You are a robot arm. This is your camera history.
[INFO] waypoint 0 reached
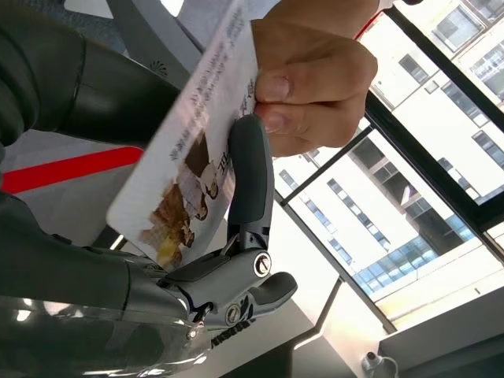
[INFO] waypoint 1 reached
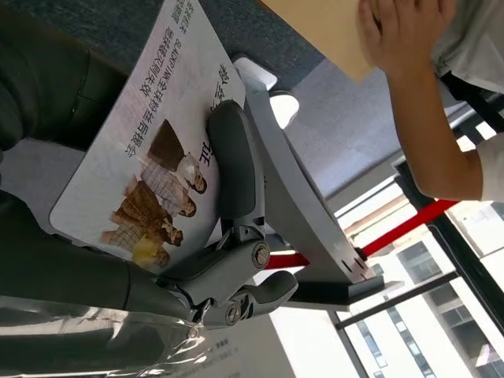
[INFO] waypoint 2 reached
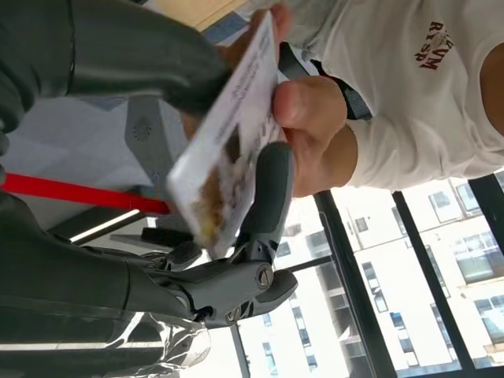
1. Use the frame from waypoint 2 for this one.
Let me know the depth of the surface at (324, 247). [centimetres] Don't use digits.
three hundred forty-nine centimetres
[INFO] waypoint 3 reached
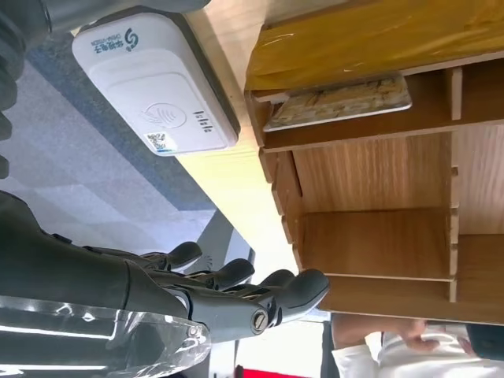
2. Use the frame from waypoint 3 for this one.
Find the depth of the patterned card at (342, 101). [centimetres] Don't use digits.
fourteen centimetres
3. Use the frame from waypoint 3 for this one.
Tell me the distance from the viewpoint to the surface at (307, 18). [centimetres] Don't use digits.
twenty-one centimetres
